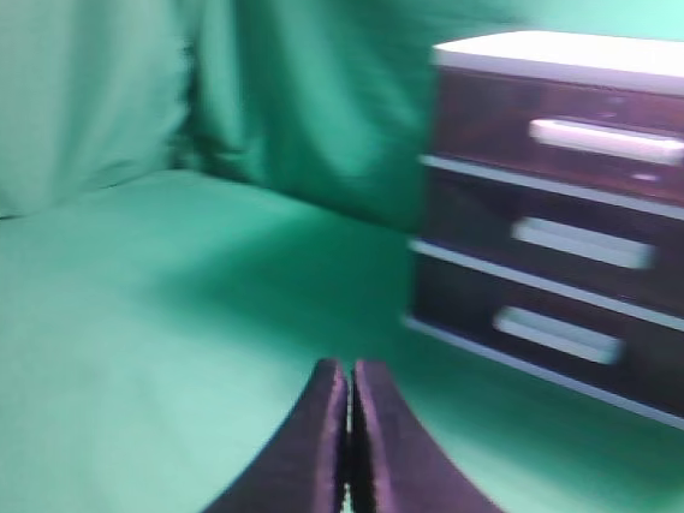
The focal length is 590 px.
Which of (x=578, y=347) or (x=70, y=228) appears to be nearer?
(x=578, y=347)

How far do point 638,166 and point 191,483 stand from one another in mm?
417

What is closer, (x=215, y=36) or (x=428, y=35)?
(x=428, y=35)

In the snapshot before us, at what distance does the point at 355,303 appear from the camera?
2.247ft

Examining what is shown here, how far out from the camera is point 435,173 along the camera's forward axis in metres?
0.57

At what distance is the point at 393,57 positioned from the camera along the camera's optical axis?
2.703 feet

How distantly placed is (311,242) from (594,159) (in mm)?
440

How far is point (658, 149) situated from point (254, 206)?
0.64 m

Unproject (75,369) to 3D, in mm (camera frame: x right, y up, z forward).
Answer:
(-249, -105, 565)

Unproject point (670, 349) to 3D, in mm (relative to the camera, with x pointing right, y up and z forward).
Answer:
(273, -77, 496)

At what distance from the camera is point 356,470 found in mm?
101

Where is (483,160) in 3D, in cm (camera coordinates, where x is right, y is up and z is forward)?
(13.0, 8.8, 53.5)

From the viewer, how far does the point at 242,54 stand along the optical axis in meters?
1.00

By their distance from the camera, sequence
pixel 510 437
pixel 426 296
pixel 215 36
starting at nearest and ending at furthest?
pixel 510 437 → pixel 426 296 → pixel 215 36

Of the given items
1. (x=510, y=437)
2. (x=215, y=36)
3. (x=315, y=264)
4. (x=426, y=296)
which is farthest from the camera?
(x=215, y=36)

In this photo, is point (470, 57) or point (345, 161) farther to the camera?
point (345, 161)

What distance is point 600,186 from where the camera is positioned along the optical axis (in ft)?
1.58

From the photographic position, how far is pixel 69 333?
2.035ft

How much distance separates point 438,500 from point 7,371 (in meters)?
0.59

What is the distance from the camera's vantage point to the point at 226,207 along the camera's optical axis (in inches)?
37.24

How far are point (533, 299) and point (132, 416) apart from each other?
1.203ft

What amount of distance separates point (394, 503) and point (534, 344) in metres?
0.53

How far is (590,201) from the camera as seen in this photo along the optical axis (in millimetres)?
491
